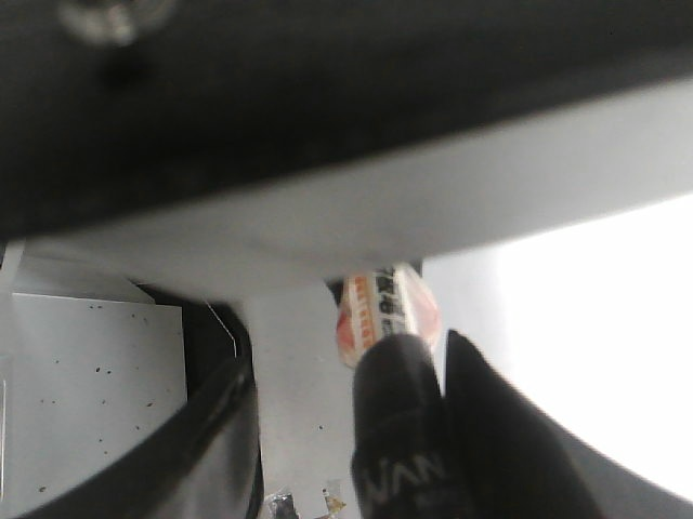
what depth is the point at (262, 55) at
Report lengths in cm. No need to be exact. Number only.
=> 13
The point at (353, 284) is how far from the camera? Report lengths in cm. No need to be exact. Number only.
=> 15
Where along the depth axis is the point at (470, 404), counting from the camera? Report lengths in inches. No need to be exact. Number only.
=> 4
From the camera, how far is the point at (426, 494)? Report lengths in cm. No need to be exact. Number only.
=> 9
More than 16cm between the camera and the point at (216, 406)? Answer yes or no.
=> no
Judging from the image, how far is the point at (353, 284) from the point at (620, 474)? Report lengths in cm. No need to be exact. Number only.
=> 9
